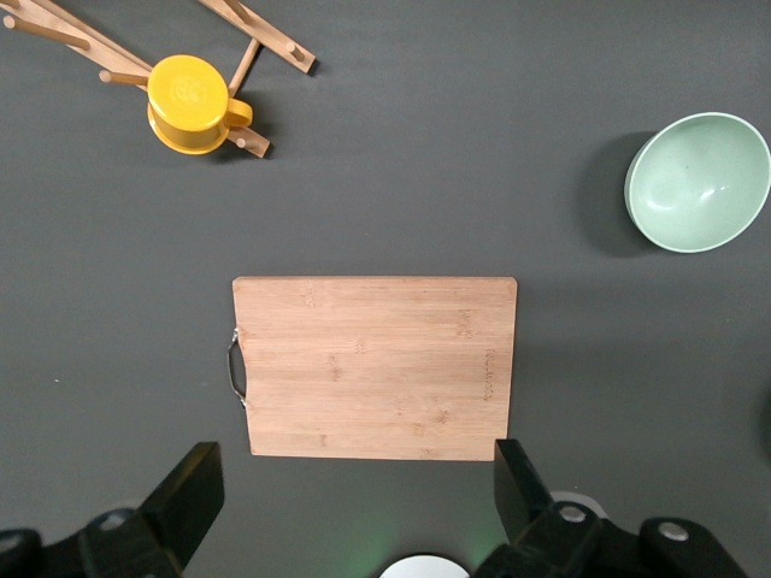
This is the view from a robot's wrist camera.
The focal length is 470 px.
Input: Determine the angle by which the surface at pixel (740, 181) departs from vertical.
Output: 30 degrees
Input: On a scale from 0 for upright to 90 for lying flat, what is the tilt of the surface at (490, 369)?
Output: 89 degrees
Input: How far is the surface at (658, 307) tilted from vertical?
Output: 90 degrees
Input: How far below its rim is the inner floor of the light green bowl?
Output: 1.7 inches
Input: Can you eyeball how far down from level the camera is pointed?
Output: 75 degrees
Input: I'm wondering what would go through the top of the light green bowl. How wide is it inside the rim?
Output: 4.9 inches
